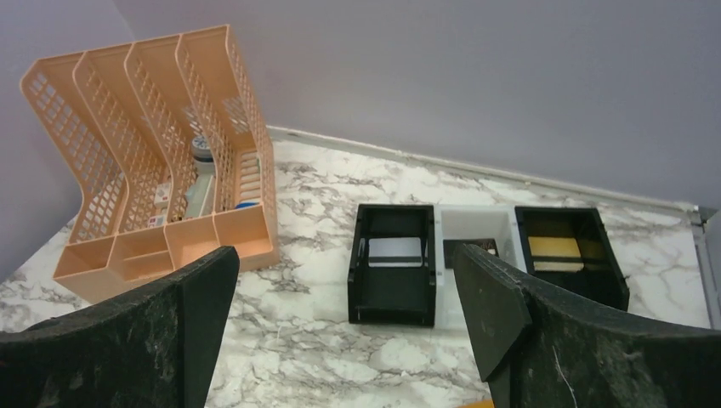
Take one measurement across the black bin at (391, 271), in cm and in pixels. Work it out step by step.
Real span ≈ 18.3 cm
Edge pixels: (390, 323), (394, 205)
Apparent span = √((394 - 390)² + (323 - 205)²) = 118 px
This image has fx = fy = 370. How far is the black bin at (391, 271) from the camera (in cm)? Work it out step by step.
Distance = focal length × real span / apparent span = 370 × 18.3 / 118 = 57.4 cm
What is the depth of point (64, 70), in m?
0.614
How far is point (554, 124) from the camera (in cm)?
60.9
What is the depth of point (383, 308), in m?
0.511
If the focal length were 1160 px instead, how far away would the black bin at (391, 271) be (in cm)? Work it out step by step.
Distance = focal length × real span / apparent span = 1160 × 18.3 / 118 = 179.9 cm
